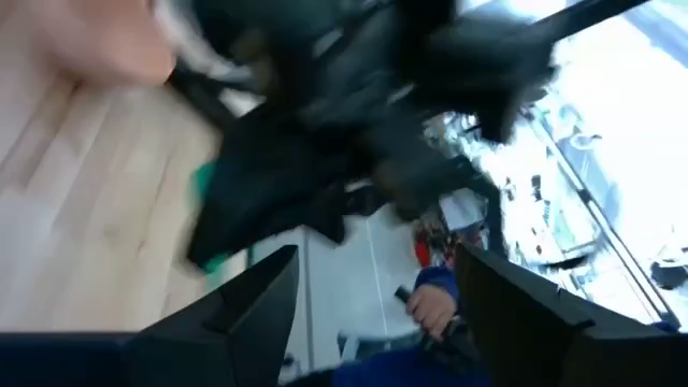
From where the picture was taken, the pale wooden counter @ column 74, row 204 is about 34.6 centimetres away.
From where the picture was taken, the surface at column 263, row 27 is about 12.6 centimetres away.
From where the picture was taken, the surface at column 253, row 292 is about 7.2 centimetres away.
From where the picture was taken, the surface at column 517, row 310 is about 7.4 centimetres away.
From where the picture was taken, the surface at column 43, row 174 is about 32.9 centimetres away.
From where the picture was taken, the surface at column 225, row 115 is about 64.4 centimetres away.
